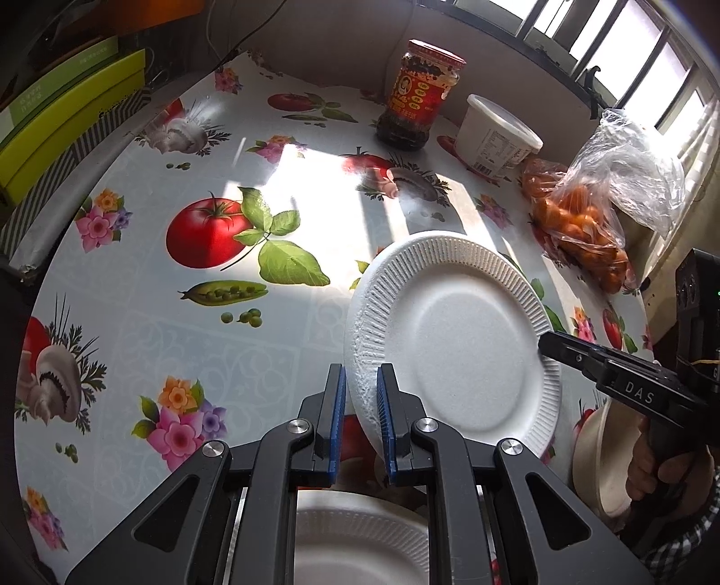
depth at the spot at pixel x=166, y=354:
13cm
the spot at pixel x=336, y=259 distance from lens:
19cm
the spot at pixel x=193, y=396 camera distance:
13cm
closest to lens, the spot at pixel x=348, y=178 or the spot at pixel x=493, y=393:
The spot at pixel x=493, y=393
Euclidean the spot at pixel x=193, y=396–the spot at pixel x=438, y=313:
15cm
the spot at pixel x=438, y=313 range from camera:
16cm
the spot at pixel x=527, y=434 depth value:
14cm
